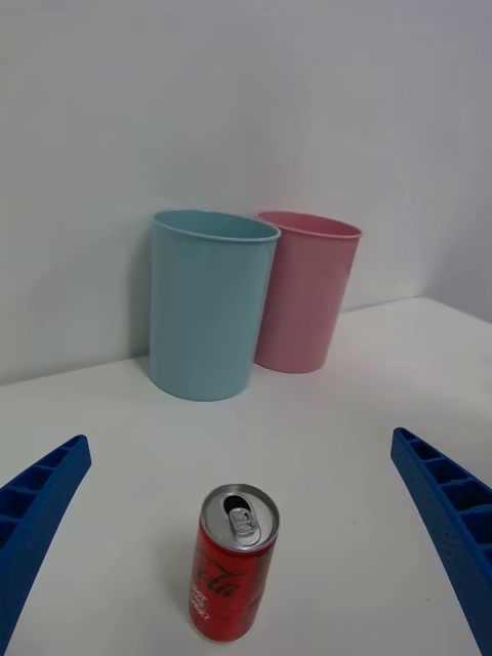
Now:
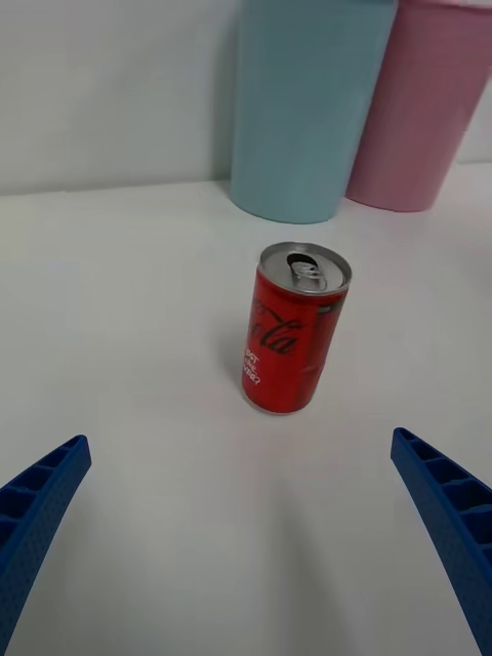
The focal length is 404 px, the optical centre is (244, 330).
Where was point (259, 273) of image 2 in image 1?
[202, 527]
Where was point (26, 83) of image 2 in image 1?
out of view
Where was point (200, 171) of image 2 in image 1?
[119, 351]
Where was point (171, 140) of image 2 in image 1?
[92, 331]
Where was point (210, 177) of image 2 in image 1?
[129, 355]
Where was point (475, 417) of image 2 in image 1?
[392, 602]
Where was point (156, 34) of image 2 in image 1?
[78, 253]
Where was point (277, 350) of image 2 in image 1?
[223, 593]
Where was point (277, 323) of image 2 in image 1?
[221, 572]
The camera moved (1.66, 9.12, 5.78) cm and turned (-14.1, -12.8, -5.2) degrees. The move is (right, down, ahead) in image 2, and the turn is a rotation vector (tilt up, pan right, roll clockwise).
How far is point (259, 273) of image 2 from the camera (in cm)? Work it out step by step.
Match in image 1: (202, 527)
Lens distortion: small
Without the rotation = (202, 527) rotated by (14.1, 12.8, 5.2) degrees = (281, 414)
Shift in y = 414 - 273 = 141 px
Pixels from centre = 414 - 330 = 84 px
Depth = (focal length * move down - pixels from centre * move ahead) / shift = (404 * 9.12 - 84 * 5.78) / 141 = (3684.48 - 485.52) / 141 = 3198.96 / 141 = 22.7 cm
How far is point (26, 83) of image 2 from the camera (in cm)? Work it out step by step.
Match in image 1: out of view, so can't triangulate
Depth ~ 42.5 cm
